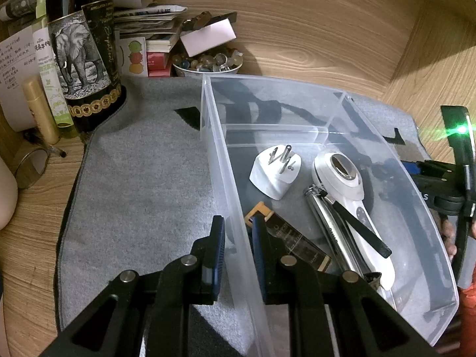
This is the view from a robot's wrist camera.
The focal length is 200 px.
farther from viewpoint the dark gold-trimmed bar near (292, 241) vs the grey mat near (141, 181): grey mat
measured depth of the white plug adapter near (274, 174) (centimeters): 15.7
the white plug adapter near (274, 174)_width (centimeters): 3.7
